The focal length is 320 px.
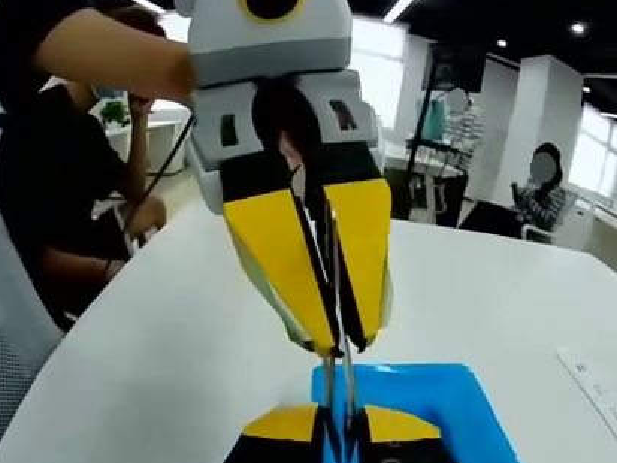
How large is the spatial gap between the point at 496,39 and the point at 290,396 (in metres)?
4.82

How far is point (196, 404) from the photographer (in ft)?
0.69

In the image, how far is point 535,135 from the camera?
10.113 ft

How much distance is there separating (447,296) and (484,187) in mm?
4498

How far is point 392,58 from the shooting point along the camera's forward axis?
3.85m

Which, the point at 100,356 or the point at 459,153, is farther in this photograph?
the point at 459,153

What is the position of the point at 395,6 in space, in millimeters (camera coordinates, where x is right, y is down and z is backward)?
(956, -2827, -3076)

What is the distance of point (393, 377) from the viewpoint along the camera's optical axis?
0.658ft

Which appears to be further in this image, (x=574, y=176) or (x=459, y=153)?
(x=574, y=176)

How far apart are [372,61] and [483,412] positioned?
14.867 feet

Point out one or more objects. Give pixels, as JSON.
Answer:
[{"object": "tweezers", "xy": [348, 389]}]

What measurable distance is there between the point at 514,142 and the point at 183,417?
15.029 ft

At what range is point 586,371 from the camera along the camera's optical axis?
250 mm

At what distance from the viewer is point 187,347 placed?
0.27m

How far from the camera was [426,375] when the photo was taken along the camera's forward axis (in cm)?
20.3

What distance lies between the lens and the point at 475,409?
17.3 cm

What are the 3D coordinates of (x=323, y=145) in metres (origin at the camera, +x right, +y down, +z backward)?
(0.005, -0.031, -0.111)

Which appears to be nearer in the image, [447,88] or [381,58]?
[447,88]
